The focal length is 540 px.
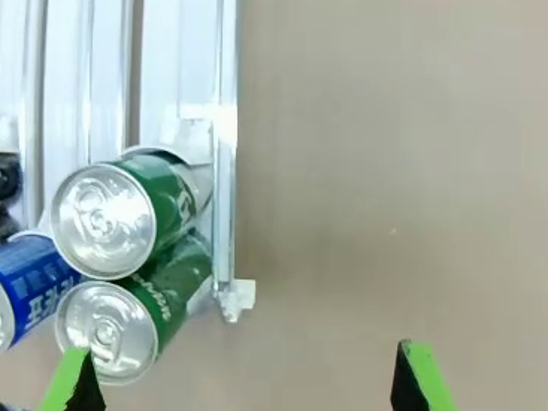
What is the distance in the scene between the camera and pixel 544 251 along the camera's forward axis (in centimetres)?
34.7

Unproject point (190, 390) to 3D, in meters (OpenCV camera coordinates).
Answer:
(-0.063, 0.141, 0.394)

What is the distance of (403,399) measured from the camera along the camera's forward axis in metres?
0.140

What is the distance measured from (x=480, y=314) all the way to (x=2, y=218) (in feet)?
1.144

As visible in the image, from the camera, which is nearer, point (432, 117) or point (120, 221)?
point (120, 221)

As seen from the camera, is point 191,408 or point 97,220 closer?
point 97,220

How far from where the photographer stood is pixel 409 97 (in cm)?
34.2

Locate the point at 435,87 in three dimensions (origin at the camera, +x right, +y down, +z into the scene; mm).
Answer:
(105, -76, 339)

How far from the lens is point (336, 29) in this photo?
340 millimetres

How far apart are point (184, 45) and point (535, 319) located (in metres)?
0.310

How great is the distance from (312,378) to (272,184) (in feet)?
0.471

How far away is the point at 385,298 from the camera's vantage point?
0.364 meters

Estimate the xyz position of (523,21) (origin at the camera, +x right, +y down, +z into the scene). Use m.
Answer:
(0.168, -0.121, 0.324)

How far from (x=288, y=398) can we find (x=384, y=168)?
18.0 cm

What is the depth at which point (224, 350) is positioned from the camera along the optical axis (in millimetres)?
385

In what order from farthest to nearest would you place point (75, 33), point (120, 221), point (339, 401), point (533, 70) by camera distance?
1. point (339, 401)
2. point (75, 33)
3. point (533, 70)
4. point (120, 221)

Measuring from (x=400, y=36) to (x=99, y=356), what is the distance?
0.860 feet

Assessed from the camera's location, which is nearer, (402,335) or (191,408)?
(402,335)

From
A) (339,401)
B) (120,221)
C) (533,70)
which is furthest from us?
(339,401)

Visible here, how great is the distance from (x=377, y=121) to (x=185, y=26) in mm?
141

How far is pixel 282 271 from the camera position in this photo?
37.0cm

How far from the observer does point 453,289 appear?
1.174 ft

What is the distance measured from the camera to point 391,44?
1.106 ft
